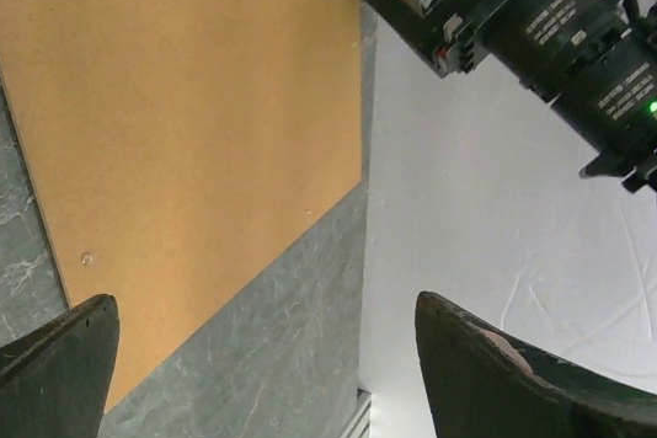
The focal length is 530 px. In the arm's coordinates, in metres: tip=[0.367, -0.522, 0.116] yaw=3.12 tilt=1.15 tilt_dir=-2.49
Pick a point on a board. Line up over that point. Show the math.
Board: pixel (174, 128)
Going straight down, the gripper lands at: (32, 254)
Offset right in the image ≈ 0.081 m
Offset up in the image ≈ 0.042 m
Image right, in the arm's axes = (cos(yaw), sin(yaw)) = (cos(3.12), sin(3.12)) = (-1.000, 0.022)
Image up, in the arm's axes = (-sin(yaw), cos(yaw)) = (-0.022, -1.000)
Move = offset right * image right + offset up * image up = 0.081 * (-1.000, 0.022) + 0.042 * (-0.022, -1.000) = (-0.082, -0.040) m
Target = tip + move = (0.367, -0.522) + (-0.082, -0.040) = (0.285, -0.562) m
Length of the move = sqrt((-0.082)^2 + (-0.040)^2) = 0.091 m
Lined up to begin with (within 0.02 m)? 0.091 >= 0.02, so no
